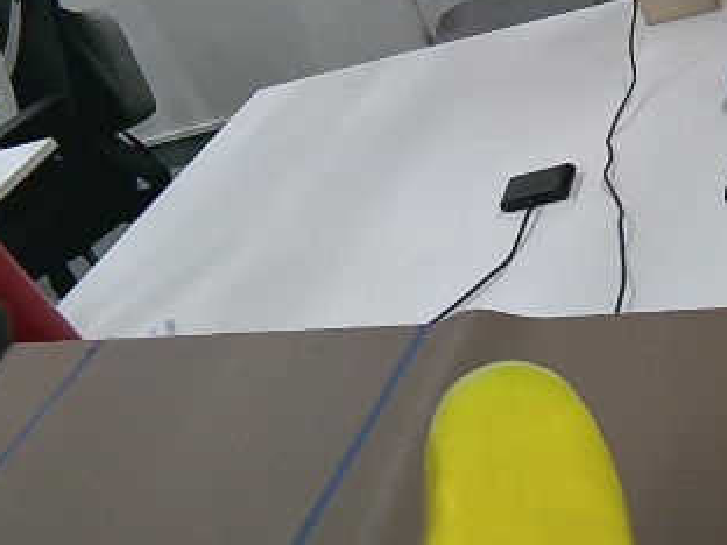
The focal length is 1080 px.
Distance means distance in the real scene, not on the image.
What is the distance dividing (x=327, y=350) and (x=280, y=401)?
2.12 inches

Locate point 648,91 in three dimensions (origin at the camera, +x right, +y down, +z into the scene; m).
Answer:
(0.300, -0.190, 1.107)

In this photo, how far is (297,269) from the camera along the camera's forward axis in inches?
47.73

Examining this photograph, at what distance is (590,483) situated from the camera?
169 millimetres

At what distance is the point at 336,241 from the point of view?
1.21 metres

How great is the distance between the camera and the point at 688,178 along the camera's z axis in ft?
3.13

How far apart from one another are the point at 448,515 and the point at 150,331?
113.8 centimetres

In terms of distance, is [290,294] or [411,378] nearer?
[411,378]

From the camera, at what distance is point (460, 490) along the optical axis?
6.79 inches

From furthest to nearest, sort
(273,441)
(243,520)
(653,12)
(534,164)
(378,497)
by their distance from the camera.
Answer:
(653,12), (534,164), (273,441), (243,520), (378,497)

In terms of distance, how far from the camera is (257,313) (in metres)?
1.18

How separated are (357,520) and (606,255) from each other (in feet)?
1.24

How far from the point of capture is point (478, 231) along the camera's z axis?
1.07m

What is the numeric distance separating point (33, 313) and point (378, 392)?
0.61 metres

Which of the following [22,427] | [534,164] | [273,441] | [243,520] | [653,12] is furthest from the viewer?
[653,12]

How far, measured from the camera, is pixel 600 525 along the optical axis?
162 mm

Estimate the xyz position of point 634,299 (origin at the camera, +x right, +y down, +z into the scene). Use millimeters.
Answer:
(221, 22, 862)

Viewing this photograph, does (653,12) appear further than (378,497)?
Yes

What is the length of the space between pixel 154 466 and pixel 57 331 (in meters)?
0.47

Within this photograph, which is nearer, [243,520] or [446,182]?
[243,520]

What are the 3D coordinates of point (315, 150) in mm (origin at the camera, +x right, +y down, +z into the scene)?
(-63, -164, 1448)

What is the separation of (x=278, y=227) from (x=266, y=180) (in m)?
0.15

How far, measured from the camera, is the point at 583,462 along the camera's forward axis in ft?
0.57
